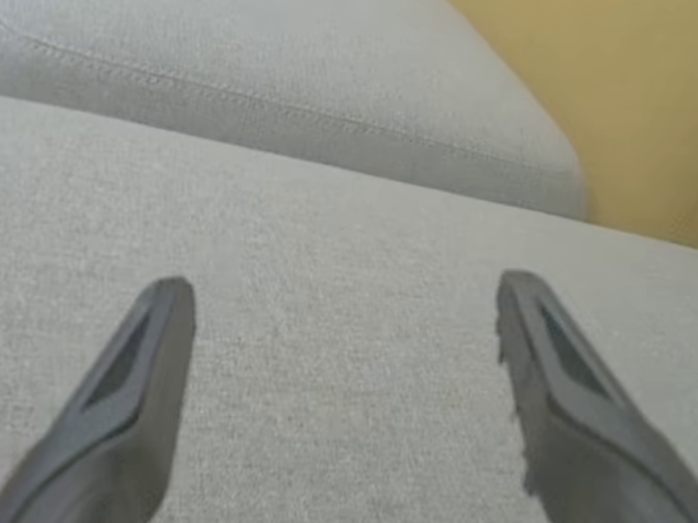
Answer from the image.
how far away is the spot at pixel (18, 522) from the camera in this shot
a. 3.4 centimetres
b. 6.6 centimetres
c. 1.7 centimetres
b.
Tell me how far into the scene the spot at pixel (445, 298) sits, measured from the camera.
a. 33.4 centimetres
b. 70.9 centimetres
a.
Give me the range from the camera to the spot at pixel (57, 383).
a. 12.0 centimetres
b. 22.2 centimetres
b.
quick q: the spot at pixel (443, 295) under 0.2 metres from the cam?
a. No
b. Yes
a.
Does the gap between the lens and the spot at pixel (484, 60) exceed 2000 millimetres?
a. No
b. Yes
a.
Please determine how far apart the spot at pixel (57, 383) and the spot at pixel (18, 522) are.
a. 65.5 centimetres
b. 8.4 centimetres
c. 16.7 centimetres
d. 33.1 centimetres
c.
